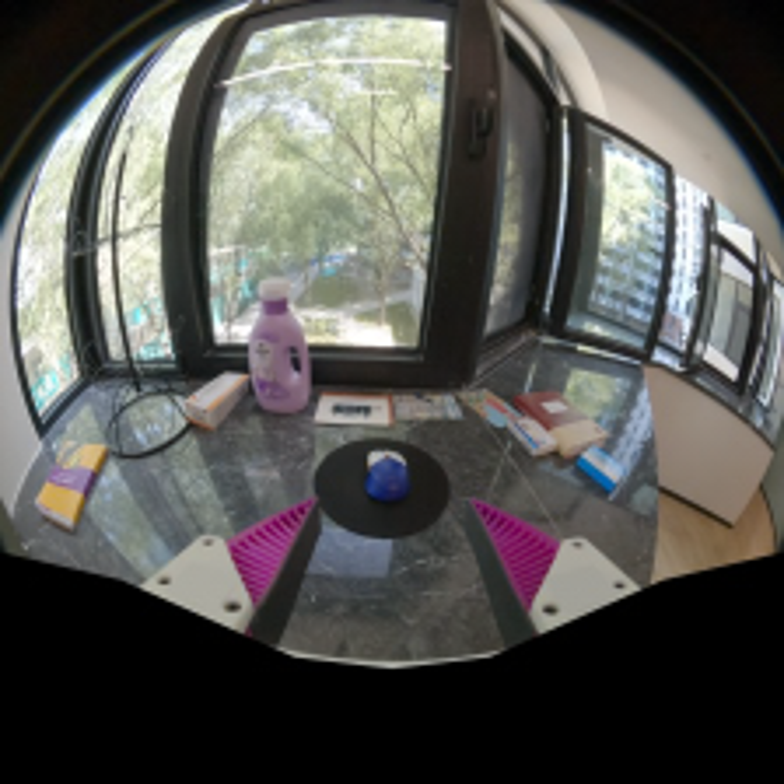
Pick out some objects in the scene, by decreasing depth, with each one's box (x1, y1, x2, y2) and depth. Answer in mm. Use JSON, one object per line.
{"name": "white card", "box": [315, 392, 392, 427], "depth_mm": 650}
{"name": "purple detergent bottle", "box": [248, 276, 312, 413], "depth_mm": 587}
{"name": "blue and white box", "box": [508, 416, 556, 455], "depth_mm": 579}
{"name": "white and orange box", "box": [186, 371, 248, 430], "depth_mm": 543}
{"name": "blue and white box", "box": [578, 448, 623, 494], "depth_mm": 499}
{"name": "black cable", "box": [91, 150, 192, 458], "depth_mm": 487}
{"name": "black round mat", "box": [315, 438, 448, 539], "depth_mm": 480}
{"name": "blue ball", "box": [364, 458, 410, 500], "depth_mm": 428}

